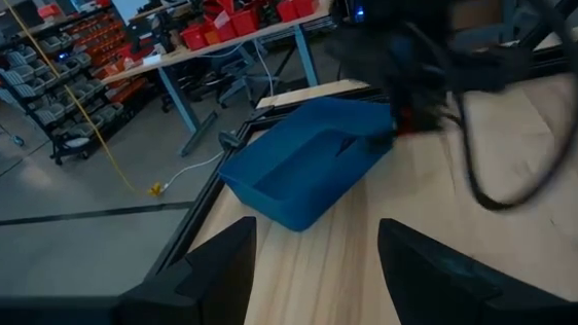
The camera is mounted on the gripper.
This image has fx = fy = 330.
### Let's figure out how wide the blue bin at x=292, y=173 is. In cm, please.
26 cm.

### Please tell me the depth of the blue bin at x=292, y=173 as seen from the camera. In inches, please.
24 in.

